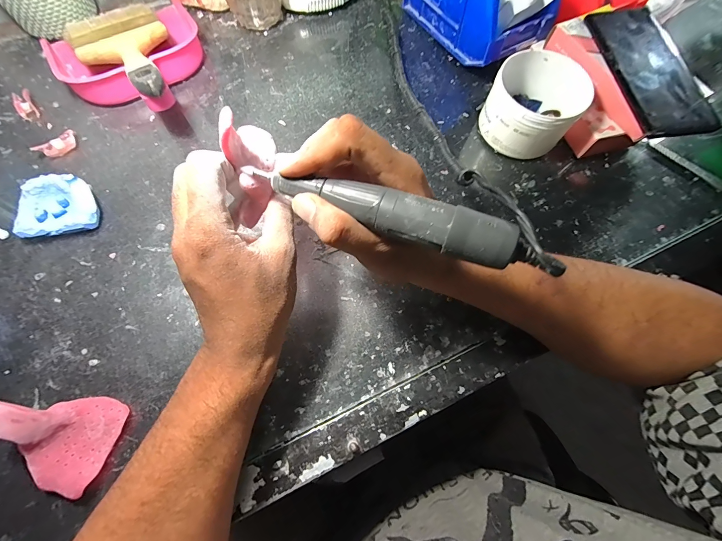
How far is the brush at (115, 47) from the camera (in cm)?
33.3
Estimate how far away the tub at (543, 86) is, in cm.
34.1
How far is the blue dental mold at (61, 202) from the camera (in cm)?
29.9
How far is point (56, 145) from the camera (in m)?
0.323
